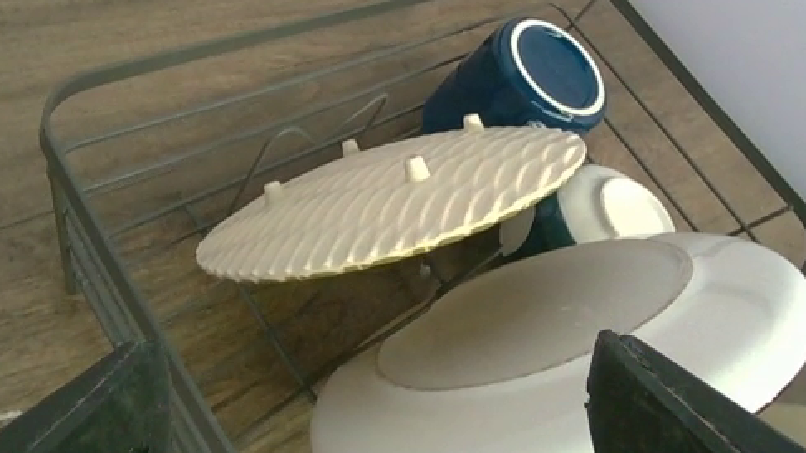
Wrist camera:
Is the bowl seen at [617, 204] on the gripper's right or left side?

right

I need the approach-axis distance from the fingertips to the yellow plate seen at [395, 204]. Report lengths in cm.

13.2 cm

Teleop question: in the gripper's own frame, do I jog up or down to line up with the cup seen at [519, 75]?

down

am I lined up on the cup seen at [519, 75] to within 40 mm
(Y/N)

N

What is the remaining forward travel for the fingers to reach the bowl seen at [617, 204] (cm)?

25.3 cm

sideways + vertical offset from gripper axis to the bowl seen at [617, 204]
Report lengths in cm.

right by 13.9 cm, then down by 11.9 cm

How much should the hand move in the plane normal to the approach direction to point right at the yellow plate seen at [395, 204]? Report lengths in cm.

right by 0.6 cm, then down by 4.8 cm

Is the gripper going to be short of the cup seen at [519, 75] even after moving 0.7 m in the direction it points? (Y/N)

N

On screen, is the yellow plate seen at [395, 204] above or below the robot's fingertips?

above

